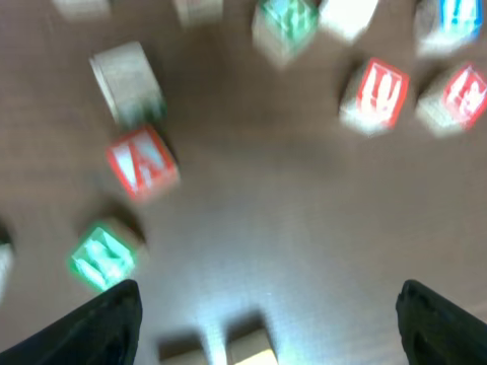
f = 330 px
**Question:** Which edge of the image, right or left, should be trimmed inward to remove the cube near (378, 85) while keeping the red-lettered block near (144, 166)? Answer in JSON.
**Answer:** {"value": "right"}

**Question:** For someone standing in front of the camera and facing it, is the red-lettered block near (144, 166) to their left or right? Answer in JSON.
**Answer:** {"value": "right"}

**Question:** If the cube near (378, 85) were pushed directly away from the centre of the photo, which way would it move in the image, left or right? Answer in JSON.
**Answer:** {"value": "right"}

**Question:** Sorting by position in the frame with the highest in the image listed first, which of the red-lettered block near (144, 166) or the cube near (378, 85) comes first? Answer in JSON.
**Answer:** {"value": "the cube"}

